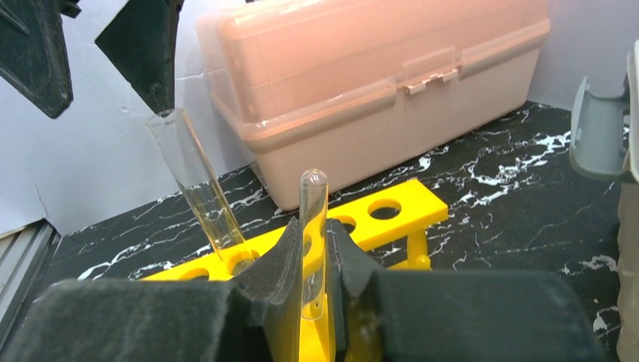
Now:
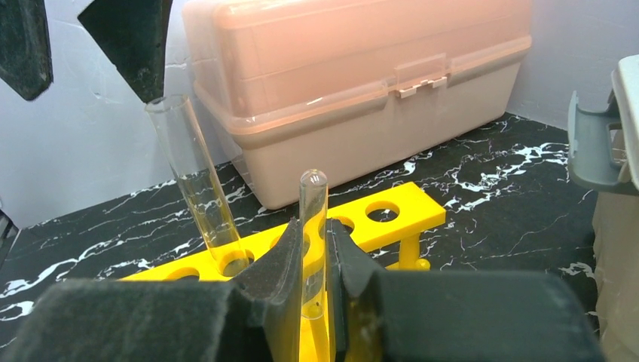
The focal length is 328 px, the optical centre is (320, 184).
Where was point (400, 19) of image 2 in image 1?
[404, 15]
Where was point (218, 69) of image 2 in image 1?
[228, 78]
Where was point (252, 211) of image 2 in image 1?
[269, 213]
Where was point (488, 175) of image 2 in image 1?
[507, 167]
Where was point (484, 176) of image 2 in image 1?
[503, 168]
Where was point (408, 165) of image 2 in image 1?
[423, 161]
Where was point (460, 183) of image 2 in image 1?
[476, 177]
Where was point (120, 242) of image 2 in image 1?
[147, 246]
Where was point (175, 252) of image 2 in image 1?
[197, 254]
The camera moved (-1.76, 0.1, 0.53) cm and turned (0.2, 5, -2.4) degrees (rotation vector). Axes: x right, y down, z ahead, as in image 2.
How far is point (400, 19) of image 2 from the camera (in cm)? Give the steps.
Same point in image 1: (404, 15)
Lens distortion: small
With the camera's turn undone = (404, 15) rotated by (-0.2, -5, 2.4) degrees = (381, 23)
Parallax in x = 381 - 400 = -19 px
Pixels from centre = 381 - 320 = 61 px
Depth = (focal length · move right - pixels from centre · move ahead) / parallax = (328 · (-1.76) - 61 · 0.53) / (-19) = (-577.28 - 32.33) / (-19) = -609.61 / (-19) = 32.1 cm
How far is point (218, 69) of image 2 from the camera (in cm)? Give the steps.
Same point in image 1: (228, 78)
Lens distortion: small
With the camera's turn undone = (228, 78) rotated by (-0.2, -5, 2.4) degrees = (201, 72)
Parallax in x = 201 - 218 = -17 px
Pixels from centre = 201 - 320 = -119 px
Depth = (focal length · move right - pixels from centre · move ahead) / parallax = (328 · (-1.76) - (-119) · 0.53) / (-17) = (-577.28 - (-63.07)) / (-17) = -514.21 / (-17) = 30.2 cm
